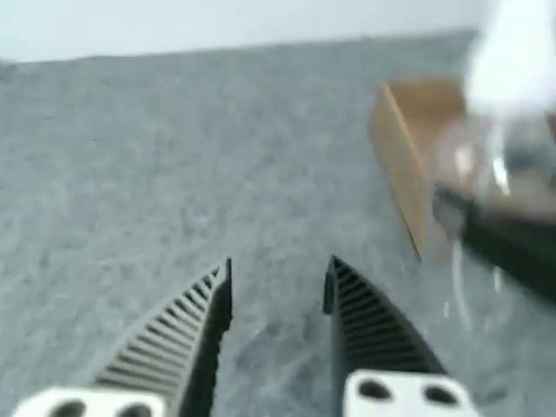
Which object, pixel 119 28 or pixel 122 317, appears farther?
pixel 119 28

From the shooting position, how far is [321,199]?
0.942ft

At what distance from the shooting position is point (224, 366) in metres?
0.231

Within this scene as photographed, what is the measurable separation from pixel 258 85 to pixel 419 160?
156 millimetres

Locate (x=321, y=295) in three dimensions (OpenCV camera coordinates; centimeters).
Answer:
(2.9, 5.4, 25.3)

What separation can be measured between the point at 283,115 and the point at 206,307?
0.828 ft

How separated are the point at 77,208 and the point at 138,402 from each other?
0.253m

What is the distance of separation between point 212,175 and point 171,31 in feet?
0.644

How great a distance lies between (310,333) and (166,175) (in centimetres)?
16.0

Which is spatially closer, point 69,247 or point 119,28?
point 69,247

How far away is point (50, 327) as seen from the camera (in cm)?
24.5

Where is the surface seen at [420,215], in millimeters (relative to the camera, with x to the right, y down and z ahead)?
(101, 3, 274)

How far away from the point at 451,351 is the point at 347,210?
0.362 ft

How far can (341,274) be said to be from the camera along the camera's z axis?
12.1 cm

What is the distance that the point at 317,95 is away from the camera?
0.341 m

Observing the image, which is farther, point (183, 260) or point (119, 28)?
point (119, 28)

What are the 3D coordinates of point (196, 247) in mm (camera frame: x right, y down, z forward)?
(-55, 25, 271)

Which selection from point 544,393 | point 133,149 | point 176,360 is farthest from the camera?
point 133,149

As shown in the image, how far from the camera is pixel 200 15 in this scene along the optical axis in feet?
1.310

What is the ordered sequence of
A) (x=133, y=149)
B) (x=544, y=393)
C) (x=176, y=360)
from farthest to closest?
1. (x=133, y=149)
2. (x=544, y=393)
3. (x=176, y=360)

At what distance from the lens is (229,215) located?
0.929 ft

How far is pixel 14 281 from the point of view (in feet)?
0.858

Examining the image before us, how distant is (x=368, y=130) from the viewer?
329mm
